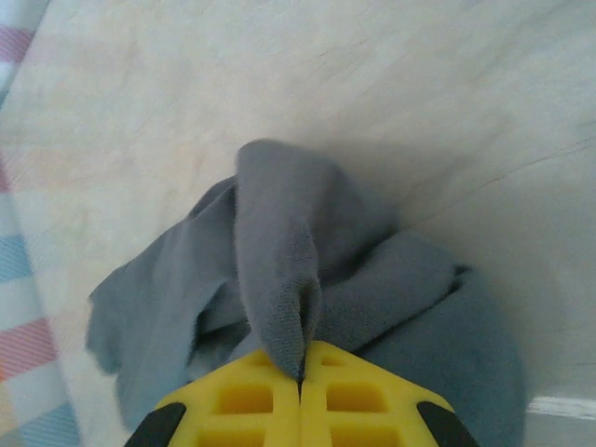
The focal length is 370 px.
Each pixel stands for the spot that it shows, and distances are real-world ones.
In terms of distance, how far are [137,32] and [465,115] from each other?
0.292m

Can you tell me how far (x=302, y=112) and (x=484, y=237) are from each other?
12.6 centimetres

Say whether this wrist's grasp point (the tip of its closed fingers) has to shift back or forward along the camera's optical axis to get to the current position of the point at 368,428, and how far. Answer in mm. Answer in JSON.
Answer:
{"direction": "back", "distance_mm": 34}

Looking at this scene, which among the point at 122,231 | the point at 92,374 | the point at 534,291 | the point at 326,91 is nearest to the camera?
the point at 534,291

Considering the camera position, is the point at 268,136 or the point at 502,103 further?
the point at 268,136

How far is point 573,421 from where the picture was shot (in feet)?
0.535

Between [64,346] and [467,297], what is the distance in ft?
2.315

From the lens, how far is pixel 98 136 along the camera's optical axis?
1.332 ft

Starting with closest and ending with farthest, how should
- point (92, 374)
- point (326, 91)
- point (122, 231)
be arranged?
point (326, 91) → point (122, 231) → point (92, 374)

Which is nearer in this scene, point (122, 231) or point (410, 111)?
point (410, 111)

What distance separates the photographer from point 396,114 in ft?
0.617

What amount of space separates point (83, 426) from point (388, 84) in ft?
2.539

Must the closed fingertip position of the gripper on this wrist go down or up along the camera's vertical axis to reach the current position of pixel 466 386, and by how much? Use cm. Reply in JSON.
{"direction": "down", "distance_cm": 3.0}

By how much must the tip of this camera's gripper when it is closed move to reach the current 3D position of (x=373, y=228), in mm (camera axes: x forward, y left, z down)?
(84, -37, -33)

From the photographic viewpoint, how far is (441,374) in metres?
0.139

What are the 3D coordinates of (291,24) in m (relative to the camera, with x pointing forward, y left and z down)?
(0.218, 0.001, -0.120)

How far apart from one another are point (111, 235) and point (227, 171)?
23.1 centimetres

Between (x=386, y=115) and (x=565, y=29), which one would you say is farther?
(x=386, y=115)

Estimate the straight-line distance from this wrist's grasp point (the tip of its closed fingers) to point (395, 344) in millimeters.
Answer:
54

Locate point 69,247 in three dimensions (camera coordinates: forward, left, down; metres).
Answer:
(0.529, 0.327, 0.033)

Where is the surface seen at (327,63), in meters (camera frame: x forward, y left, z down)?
(0.208, -0.019, -0.092)

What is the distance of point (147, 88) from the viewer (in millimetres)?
327

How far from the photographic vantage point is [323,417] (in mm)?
60

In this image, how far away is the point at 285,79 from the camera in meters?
0.229

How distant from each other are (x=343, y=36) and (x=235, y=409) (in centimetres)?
19.2

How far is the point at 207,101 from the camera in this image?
279mm

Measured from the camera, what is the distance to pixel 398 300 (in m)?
0.139
